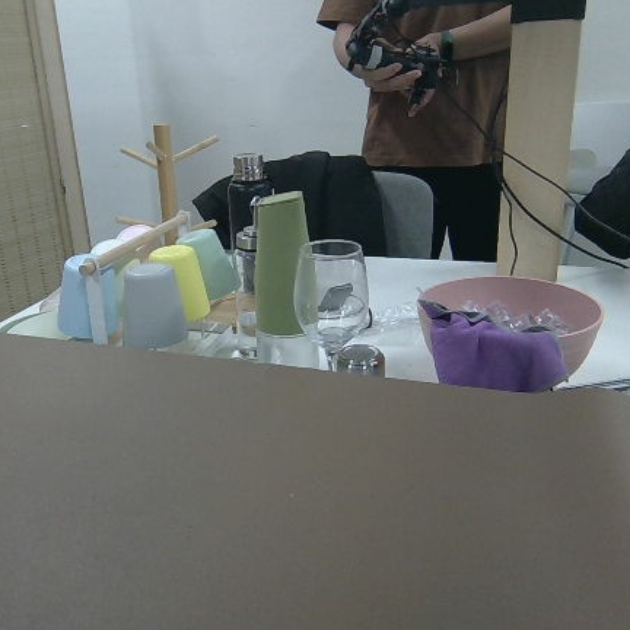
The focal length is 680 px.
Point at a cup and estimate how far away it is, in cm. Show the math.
Pixel: (152, 311)
Edges: (123, 305), (181, 305)
Apparent span = 181 − 123 = 58 px
Actual span ≈ 6.4 cm
Depth = focal length × actual span / apparent span = 680 × 6.4 / 58 = 75.0 cm
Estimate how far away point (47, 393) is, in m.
0.616
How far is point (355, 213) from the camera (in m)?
1.366
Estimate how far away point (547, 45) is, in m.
0.986
